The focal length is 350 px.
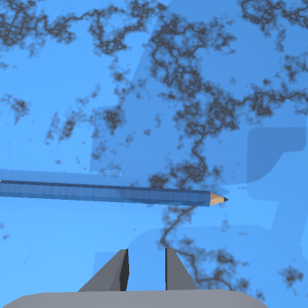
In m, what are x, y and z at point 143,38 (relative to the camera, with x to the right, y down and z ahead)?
(-0.006, -0.070, 0.207)

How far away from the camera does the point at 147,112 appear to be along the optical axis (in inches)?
7.74

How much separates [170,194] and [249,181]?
4.6 cm

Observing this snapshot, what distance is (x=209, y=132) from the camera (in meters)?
0.196

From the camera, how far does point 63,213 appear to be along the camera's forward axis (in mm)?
182

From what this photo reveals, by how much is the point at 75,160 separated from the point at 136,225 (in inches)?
1.90

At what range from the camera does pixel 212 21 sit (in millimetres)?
212

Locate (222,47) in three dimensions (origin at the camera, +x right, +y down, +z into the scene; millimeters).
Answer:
(42, -65, 209)

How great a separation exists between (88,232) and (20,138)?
63mm

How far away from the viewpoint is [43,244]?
17.8 centimetres

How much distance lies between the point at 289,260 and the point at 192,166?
0.231 ft

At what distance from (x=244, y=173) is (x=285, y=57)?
78mm

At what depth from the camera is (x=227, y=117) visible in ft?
0.650

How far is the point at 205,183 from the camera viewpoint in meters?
0.189

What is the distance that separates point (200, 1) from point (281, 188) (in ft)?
0.406

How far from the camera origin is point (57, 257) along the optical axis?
6.95 inches

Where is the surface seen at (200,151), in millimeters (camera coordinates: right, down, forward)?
(26, -1, 193)

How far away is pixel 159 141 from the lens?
0.633ft
